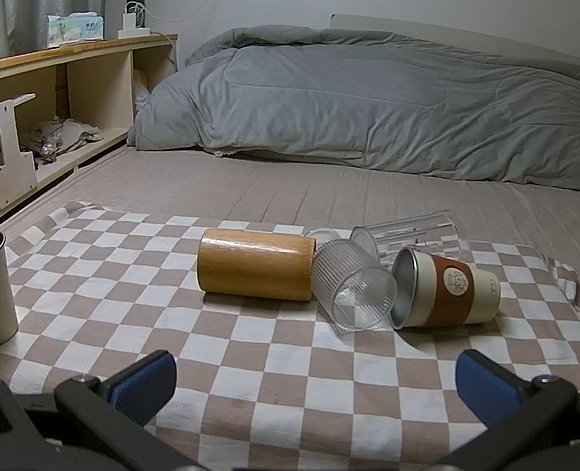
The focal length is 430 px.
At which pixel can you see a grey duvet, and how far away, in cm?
(427, 116), 112.9 cm

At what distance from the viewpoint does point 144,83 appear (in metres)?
1.50

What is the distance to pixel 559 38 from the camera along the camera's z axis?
4.124 feet

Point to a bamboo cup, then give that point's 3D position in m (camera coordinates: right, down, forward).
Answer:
[256,264], at (-0.034, 0.030, 0.447)

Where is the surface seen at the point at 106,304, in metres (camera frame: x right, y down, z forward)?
(-0.208, 0.077, 0.456)

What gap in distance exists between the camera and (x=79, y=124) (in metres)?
1.09

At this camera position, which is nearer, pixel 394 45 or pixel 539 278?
pixel 539 278

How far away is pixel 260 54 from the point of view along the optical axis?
1.26m

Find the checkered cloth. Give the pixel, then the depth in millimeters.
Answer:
(252, 366), 382 millimeters

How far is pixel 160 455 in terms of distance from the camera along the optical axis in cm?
6.1

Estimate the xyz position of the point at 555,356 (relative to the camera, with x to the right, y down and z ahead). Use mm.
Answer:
(277, 127, 380)

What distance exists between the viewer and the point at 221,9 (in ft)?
4.62

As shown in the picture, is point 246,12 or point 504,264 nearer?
point 504,264

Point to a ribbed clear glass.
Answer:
[357,288]

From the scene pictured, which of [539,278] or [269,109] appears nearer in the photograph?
[539,278]

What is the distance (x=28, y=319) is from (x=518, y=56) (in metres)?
1.58

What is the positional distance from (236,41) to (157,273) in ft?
3.51

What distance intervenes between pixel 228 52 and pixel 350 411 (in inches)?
48.57

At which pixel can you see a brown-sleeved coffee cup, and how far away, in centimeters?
[450, 288], 39.8 centimeters

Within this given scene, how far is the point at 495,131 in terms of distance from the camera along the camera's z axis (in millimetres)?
1124

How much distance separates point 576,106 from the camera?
113.8 cm

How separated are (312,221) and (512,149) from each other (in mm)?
677
